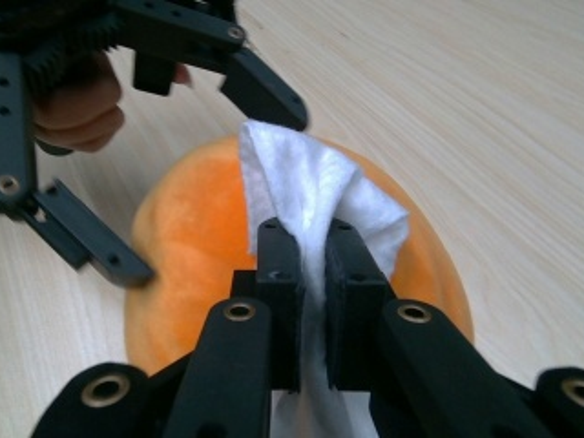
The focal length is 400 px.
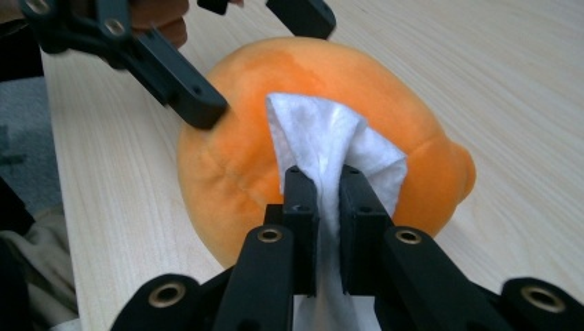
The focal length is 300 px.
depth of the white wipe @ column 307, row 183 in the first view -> about 10.6 cm
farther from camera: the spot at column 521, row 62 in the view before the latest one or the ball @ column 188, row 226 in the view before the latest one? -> the spot at column 521, row 62 in the view before the latest one
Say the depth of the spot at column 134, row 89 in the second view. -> about 28.0 cm
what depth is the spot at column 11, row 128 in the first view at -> about 11.6 cm
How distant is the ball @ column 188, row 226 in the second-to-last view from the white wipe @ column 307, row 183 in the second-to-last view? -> about 3.7 cm
